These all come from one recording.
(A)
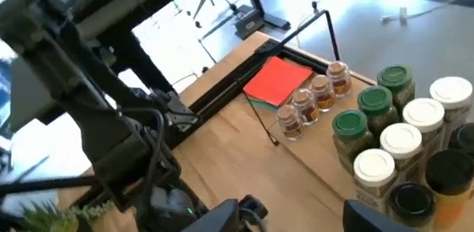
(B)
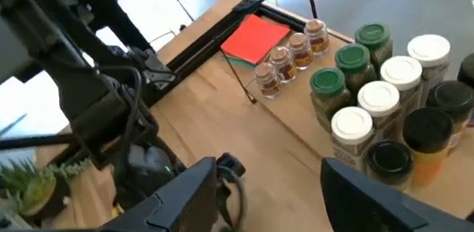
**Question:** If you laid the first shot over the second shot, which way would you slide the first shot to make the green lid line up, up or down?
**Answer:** up

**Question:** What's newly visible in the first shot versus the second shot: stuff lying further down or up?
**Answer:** up

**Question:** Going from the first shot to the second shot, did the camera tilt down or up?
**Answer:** down

